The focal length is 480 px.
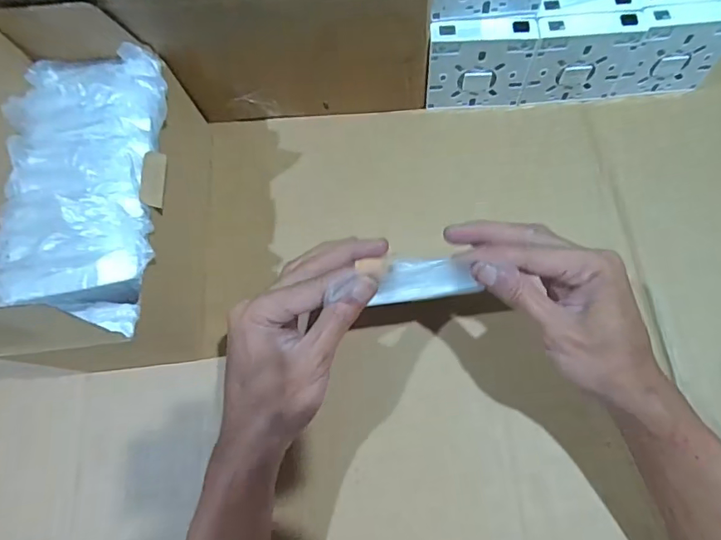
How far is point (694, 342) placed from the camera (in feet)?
1.175

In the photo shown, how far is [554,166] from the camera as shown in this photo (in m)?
0.420

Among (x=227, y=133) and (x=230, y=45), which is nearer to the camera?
(x=230, y=45)

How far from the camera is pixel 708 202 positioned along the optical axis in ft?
1.286

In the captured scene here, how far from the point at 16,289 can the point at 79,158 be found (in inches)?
3.58

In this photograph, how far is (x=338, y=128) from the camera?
0.454m

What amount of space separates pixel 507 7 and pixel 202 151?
11.37 inches

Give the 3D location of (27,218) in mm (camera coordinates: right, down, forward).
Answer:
(-209, -34, 332)

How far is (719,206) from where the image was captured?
1.279 feet

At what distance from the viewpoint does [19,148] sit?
0.350 metres

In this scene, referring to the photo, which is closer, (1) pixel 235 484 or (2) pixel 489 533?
(1) pixel 235 484

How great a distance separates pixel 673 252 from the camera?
387 mm

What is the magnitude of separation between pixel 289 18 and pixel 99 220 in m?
0.189

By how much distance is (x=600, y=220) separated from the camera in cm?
40.2

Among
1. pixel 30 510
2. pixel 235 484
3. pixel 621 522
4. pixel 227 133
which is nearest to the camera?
pixel 235 484

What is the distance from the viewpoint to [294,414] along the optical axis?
0.289 m

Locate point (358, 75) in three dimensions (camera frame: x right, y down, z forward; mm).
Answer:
(0, -165, 407)

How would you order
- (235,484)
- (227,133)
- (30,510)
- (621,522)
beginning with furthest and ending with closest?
(227,133)
(30,510)
(621,522)
(235,484)

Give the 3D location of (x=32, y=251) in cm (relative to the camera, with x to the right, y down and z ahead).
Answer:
(-20.0, -1.2, 32.2)

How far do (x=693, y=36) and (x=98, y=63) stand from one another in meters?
0.462

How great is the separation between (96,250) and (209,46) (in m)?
0.172

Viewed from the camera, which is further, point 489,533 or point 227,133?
point 227,133

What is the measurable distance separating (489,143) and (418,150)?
0.066 metres
